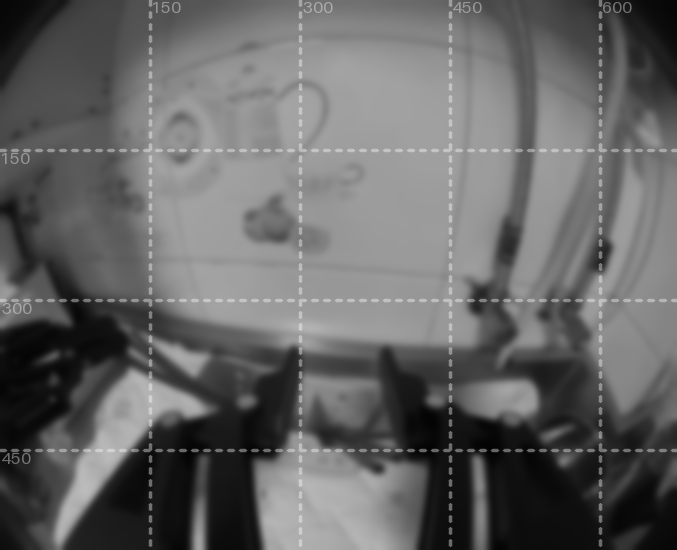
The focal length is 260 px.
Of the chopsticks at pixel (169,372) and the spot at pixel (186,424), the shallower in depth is the spot at pixel (186,424).
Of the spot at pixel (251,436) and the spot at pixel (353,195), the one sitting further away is the spot at pixel (353,195).
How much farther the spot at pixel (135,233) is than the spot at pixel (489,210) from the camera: 7.3 cm.
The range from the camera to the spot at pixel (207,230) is 28.7 cm.
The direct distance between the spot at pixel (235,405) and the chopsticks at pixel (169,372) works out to 18.8 cm.
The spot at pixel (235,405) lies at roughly 7.3 cm from the camera.
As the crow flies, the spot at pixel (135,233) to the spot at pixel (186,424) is 37.6 cm.
